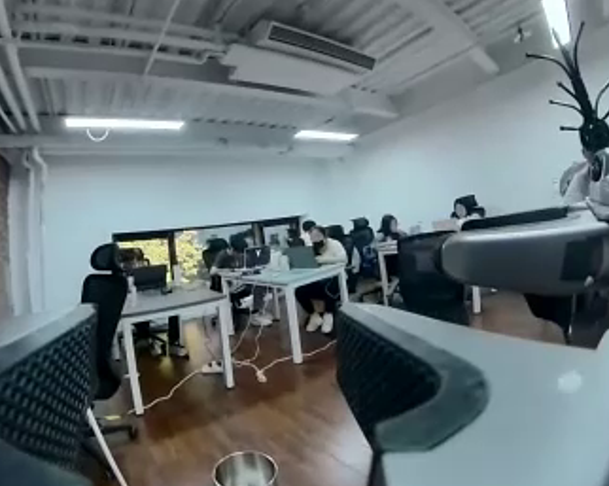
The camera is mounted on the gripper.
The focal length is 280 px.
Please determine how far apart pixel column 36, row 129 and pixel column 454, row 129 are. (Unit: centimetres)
about 547 cm
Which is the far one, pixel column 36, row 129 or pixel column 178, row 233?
pixel column 178, row 233
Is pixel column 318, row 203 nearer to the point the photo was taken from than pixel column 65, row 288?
no
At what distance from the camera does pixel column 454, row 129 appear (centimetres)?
about 402 cm
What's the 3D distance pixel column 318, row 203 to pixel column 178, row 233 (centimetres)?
about 295 cm
